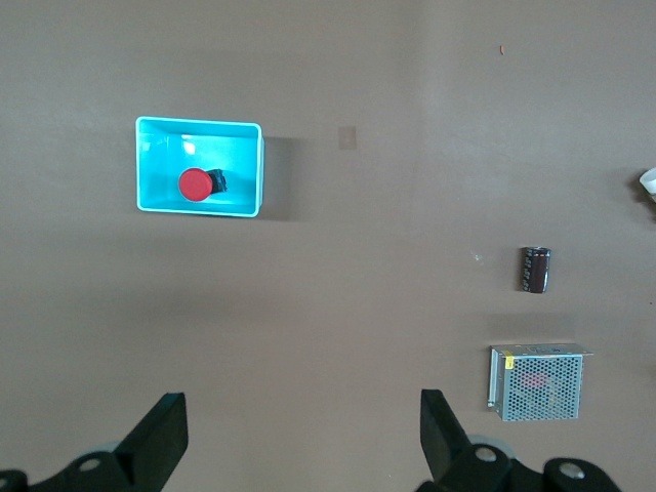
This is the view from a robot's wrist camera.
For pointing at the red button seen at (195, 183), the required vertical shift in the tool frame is up.
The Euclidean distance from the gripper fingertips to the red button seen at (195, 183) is 36.0 centimeters.
